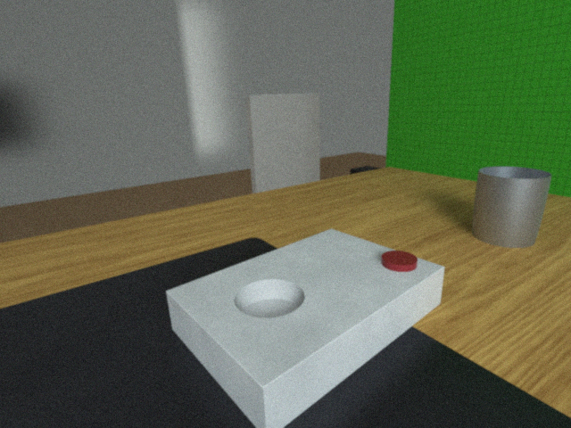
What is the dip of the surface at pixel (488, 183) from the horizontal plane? ~90 deg
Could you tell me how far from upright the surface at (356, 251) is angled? ~90 deg
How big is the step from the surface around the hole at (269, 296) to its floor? ~0.018m
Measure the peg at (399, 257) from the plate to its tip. ~0.006m
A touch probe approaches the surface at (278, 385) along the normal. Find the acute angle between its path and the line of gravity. ~90 deg
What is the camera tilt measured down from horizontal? ~18 deg
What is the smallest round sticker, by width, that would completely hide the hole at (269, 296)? ~0.052m
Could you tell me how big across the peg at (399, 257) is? ~0.029m
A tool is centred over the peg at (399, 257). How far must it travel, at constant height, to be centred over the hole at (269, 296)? ~0.119m
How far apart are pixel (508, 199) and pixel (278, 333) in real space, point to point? ~0.321m
